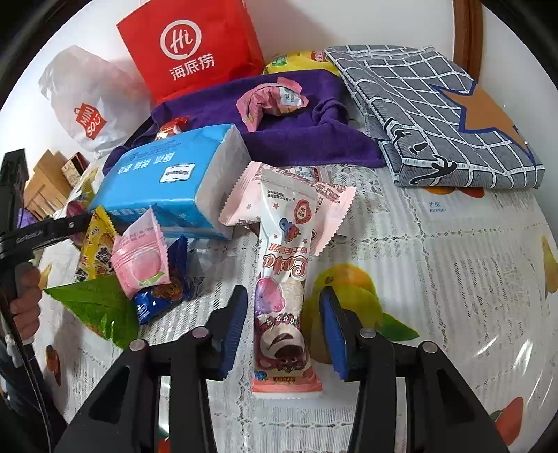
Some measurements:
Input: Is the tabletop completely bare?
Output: No, it has packets, a blue box and cloths on it.
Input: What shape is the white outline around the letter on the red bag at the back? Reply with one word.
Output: Circle
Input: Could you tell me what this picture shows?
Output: A black gripper reaches over a table with a fruit-patterned cover, where a slim patterned package lies among snack packets, a blue box and folded cloths.
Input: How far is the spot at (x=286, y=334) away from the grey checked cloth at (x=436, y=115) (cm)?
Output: 27.5 centimeters.
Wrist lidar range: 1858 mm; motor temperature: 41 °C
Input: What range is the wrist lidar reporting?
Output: The wrist lidar is reporting a range of 1858 mm.
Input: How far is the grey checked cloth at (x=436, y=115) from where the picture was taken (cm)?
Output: 17.6 centimeters.
